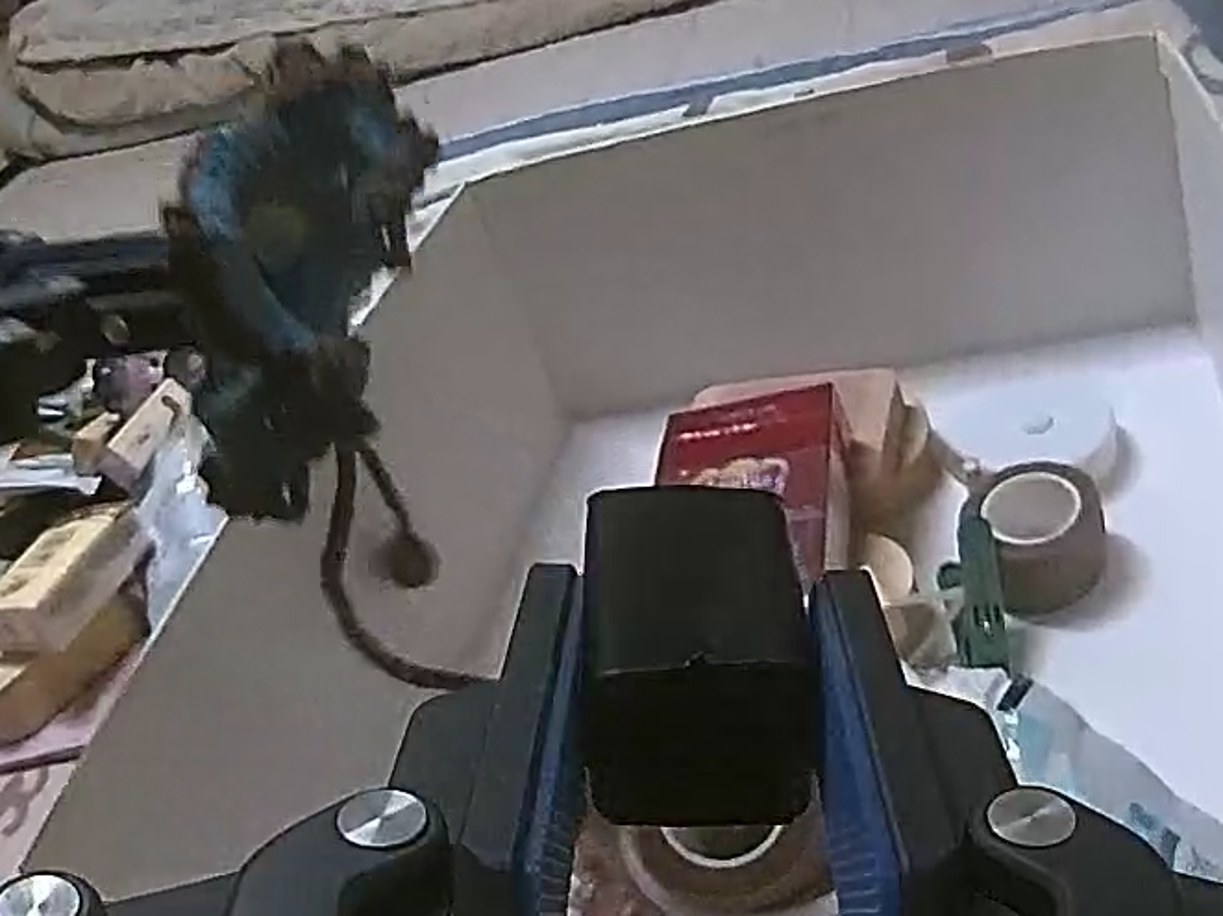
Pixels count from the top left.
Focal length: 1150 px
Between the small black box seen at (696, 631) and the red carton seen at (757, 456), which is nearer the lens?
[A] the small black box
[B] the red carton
A

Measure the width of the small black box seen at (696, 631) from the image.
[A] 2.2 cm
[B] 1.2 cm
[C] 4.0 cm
A

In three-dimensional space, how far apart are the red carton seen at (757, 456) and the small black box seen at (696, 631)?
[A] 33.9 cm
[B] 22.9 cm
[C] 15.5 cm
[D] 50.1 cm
B

